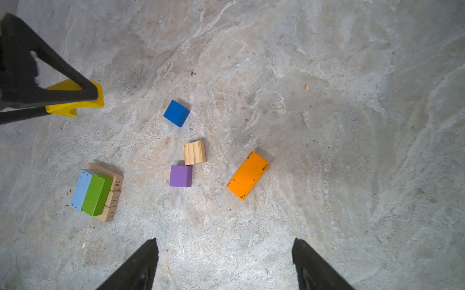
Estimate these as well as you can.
1. If the image is given a quarter turn counterclockwise, would the blue cube near x=176, y=113 end up below or above the light-blue bar near x=81, y=189?
above
2. Suppose wrapping paper unrolled sideways across the frame reached the blue cube near x=176, y=113 first and the light-blue bar near x=81, y=189 second. Which edge, right or left, did it start at?
right
3. If the tan block near x=194, y=152 and the green bar near x=97, y=194 were swept rightward together in the camera's view, which of the green bar near x=97, y=194 or the tan block near x=194, y=152 would be at the back, liable to be bumped from behind?
the green bar
4. For a person standing opposite the camera and facing it, which side of the tan block near x=194, y=152 is the green bar near x=97, y=194 on from their point of view, left or right?
right
5. With a gradient filter shading the lower part of the frame, which of the green bar near x=97, y=194 or the blue cube near x=176, y=113 receives heavier shading?
the green bar
